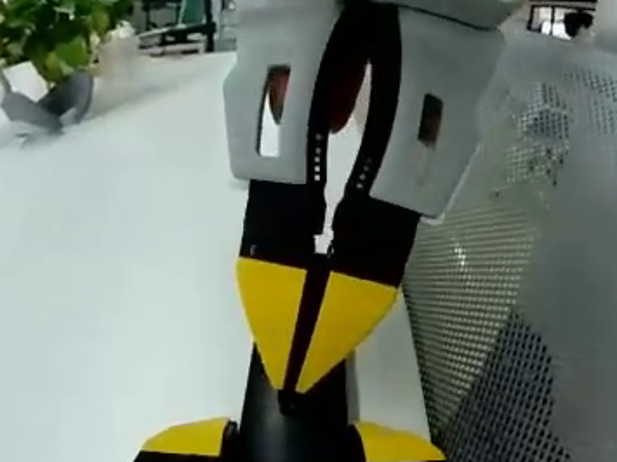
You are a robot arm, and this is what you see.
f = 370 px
(1) Camera-to-pixel (x=473, y=190) range?
Solution: The photo places pixel (x=473, y=190) at a depth of 0.194 metres.
(2) Pixel (x=150, y=282) — depth?
Solution: From the look of it, pixel (x=150, y=282) is 0.196 metres from the camera.
(3) Compute the depth of pixel (x=188, y=30) in camera coordinates.
Solution: Looking through the camera, pixel (x=188, y=30) is about 1.395 metres away.
(4) Could you estimate how far pixel (x=400, y=46) is from the camera?
Solution: Pixel (x=400, y=46) lies at roughly 0.098 metres from the camera.
(5) Which is the more distant of pixel (x=9, y=346) and pixel (x=19, y=138)?
Solution: Comparing how far pixel (x=9, y=346) and pixel (x=19, y=138) are from the camera, the farther is pixel (x=19, y=138).
(6) I want to know how far pixel (x=200, y=301) is from the camera.
Solution: The camera is separated from pixel (x=200, y=301) by 0.185 metres.
